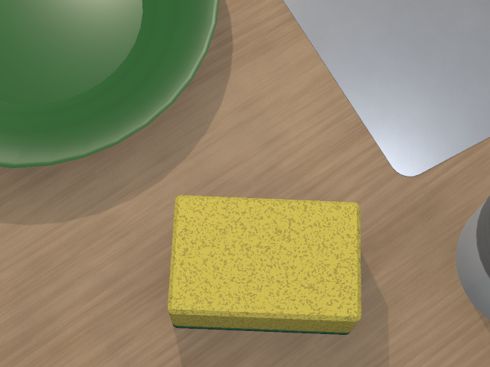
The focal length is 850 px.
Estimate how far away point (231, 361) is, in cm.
43.2
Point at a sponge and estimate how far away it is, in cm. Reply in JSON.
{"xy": [265, 265], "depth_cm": 40.9}
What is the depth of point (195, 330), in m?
0.437
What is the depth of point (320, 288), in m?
0.405
